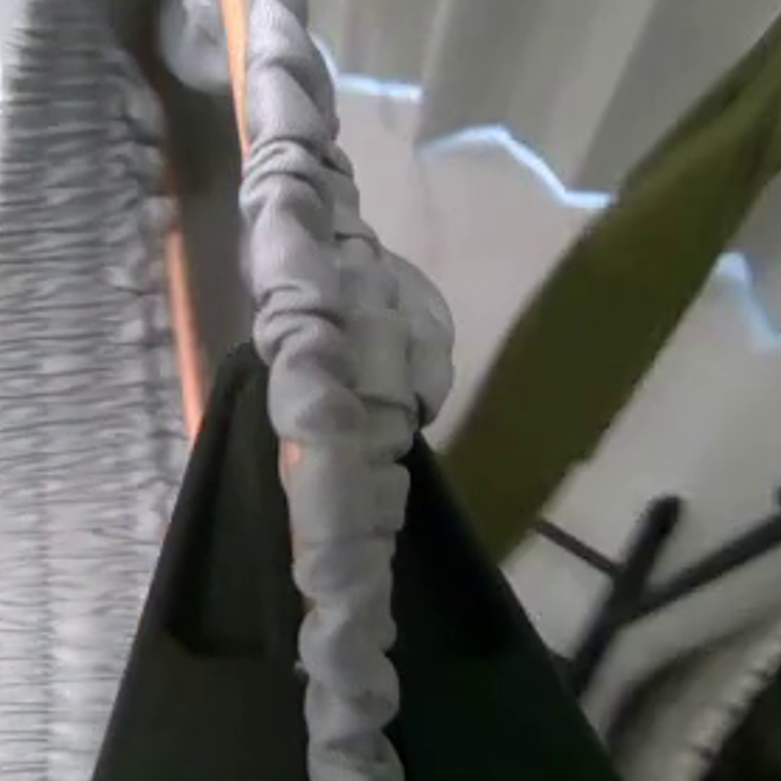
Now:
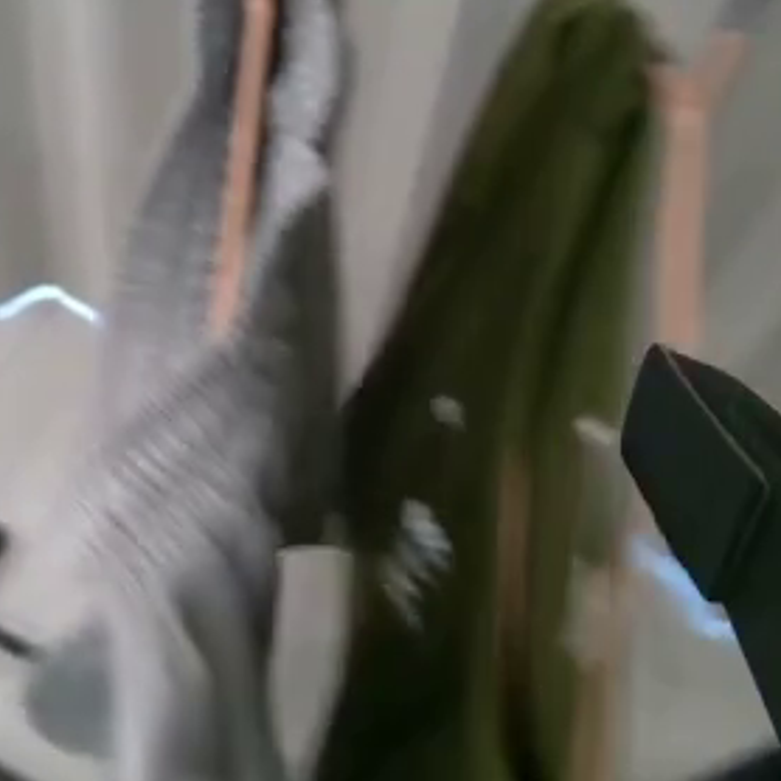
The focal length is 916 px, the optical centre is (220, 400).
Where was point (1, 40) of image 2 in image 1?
out of view
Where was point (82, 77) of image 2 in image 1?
out of view
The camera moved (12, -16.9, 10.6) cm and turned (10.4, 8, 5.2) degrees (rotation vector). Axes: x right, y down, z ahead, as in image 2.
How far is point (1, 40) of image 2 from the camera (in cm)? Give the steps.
Same point in image 1: out of view, so can't triangulate
Estimated depth ≈ 117.8 cm
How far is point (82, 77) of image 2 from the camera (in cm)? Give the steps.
Same point in image 1: out of view, so can't triangulate
Estimated depth ≈ 114.9 cm
